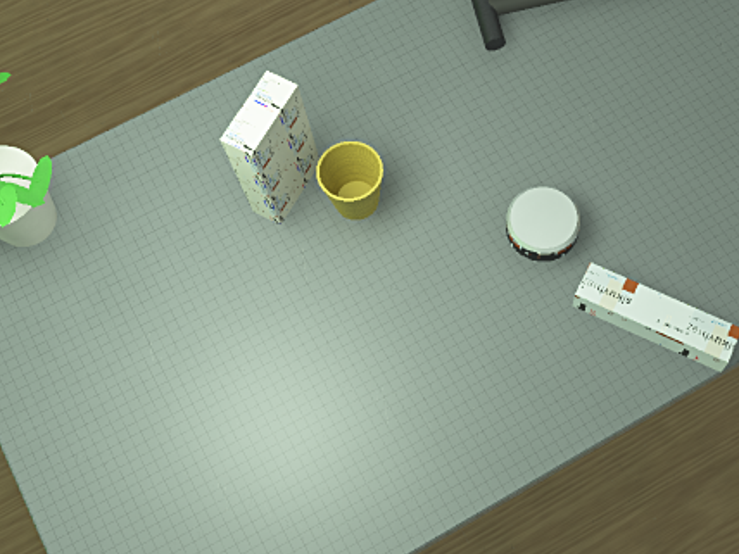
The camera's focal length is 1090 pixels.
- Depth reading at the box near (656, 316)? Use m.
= 1.18
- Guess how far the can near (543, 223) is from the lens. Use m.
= 1.23
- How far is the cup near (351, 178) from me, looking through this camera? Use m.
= 1.30
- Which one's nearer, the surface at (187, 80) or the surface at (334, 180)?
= surface at (334, 180)
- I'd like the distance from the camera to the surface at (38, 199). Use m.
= 1.18
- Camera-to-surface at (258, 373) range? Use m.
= 1.24
